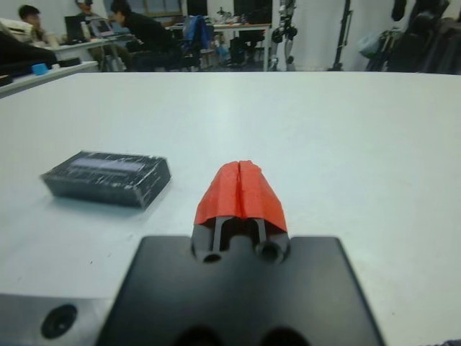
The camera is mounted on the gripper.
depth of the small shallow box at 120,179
20.3 cm from the camera.

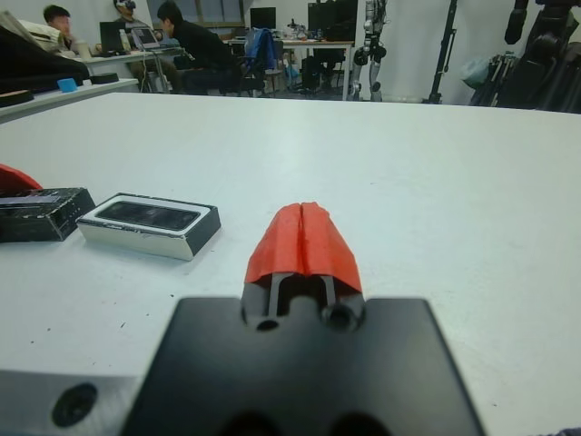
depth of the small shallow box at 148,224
21.2 cm from the camera.

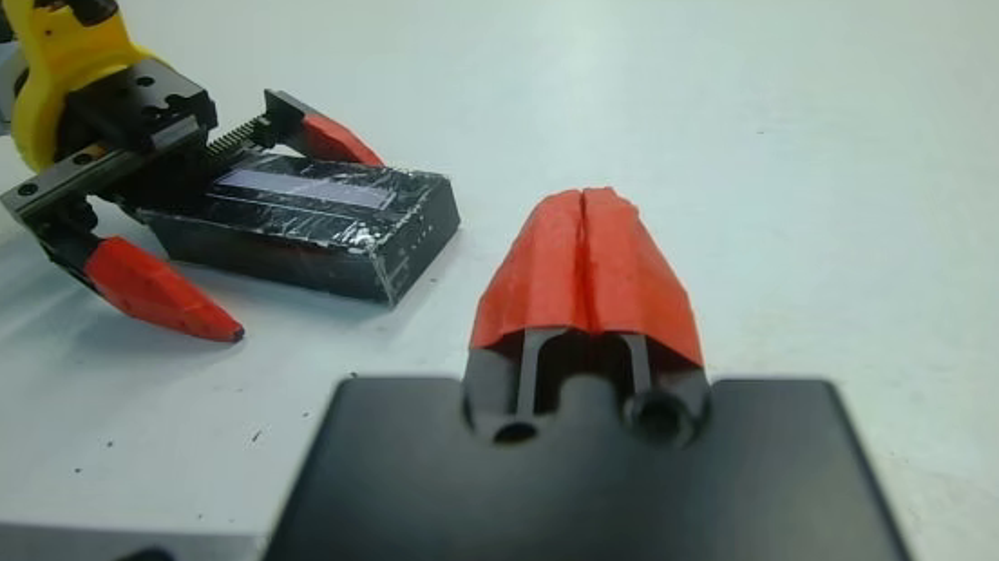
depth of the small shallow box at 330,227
20.1 cm from the camera.

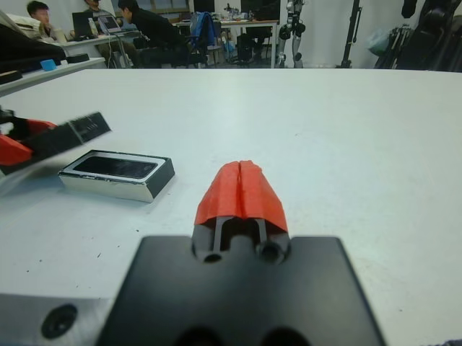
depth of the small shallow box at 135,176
20.3 cm from the camera.

